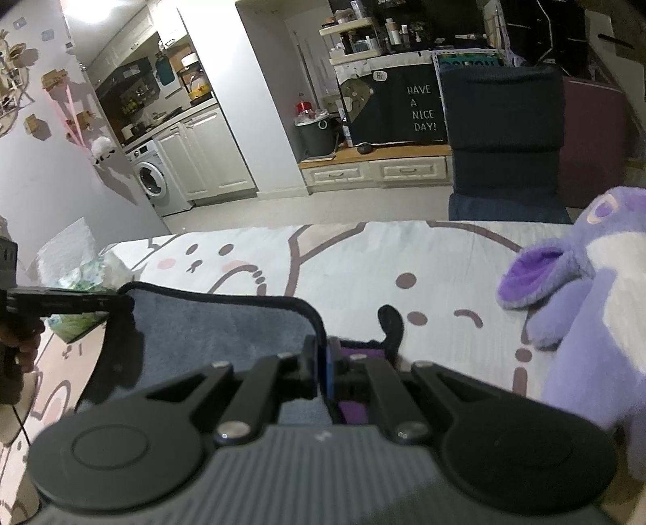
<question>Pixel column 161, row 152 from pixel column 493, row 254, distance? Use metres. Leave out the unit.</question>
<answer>2.76</answer>
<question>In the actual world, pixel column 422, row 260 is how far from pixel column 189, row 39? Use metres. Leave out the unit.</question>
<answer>2.27</answer>
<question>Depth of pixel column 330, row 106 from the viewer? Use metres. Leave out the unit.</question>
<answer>1.91</answer>
